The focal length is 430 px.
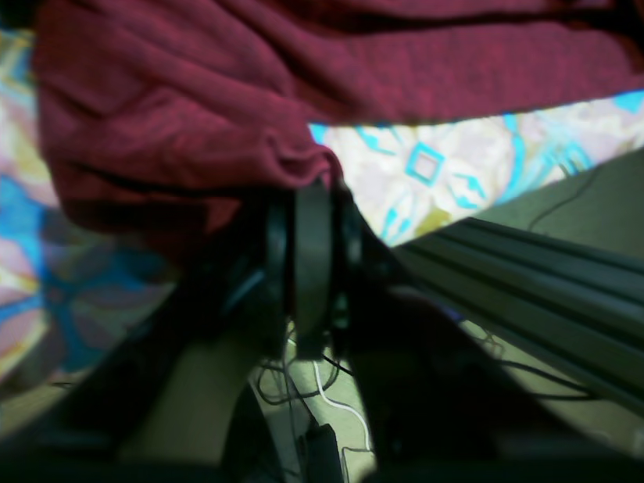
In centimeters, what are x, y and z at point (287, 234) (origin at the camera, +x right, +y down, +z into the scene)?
(-0.8, -0.1, 9.1)

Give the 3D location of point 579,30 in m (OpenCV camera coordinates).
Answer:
(0.091, -0.075, 0.151)

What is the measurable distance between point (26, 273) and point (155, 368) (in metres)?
0.074

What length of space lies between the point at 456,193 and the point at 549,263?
0.158m

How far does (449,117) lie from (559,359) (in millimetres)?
192

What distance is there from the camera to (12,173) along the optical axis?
4.17 inches

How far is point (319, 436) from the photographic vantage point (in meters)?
1.033

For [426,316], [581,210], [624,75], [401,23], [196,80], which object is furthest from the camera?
[581,210]

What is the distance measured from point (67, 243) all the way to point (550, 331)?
0.260 meters

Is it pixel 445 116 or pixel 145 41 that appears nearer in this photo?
pixel 145 41

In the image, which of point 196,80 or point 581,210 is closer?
point 196,80

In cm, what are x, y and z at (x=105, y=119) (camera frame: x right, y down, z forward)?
(-5.2, -2.9, 10.0)

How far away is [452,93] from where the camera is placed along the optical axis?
139 millimetres

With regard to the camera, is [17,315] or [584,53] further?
[584,53]

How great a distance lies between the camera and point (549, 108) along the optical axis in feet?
0.520

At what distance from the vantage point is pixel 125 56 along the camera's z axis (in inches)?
3.88

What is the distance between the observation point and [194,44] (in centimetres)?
10.0

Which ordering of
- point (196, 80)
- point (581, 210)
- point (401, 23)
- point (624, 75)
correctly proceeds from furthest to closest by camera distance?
point (581, 210) → point (624, 75) → point (401, 23) → point (196, 80)

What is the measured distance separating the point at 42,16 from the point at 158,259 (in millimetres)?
67

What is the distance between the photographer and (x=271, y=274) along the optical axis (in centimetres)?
8.8

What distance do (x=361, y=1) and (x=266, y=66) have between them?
34mm

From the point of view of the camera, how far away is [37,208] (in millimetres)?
109

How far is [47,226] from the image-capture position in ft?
0.364
